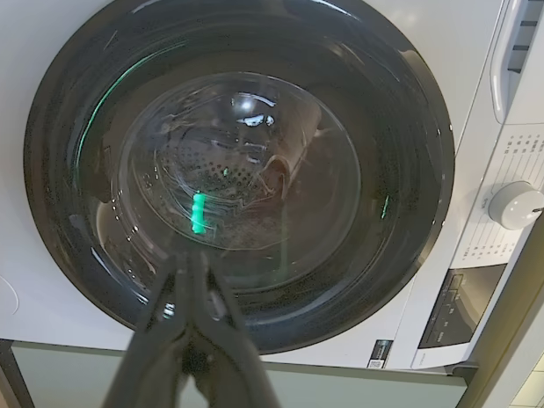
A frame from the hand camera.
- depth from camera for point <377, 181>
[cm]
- 51.1 cm
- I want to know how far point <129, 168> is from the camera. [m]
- 0.507 m
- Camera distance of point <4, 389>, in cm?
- 83.1 cm
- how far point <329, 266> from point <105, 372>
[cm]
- 45.5 cm
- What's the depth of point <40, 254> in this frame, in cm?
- 56.7 cm
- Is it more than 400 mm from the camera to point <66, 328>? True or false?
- true
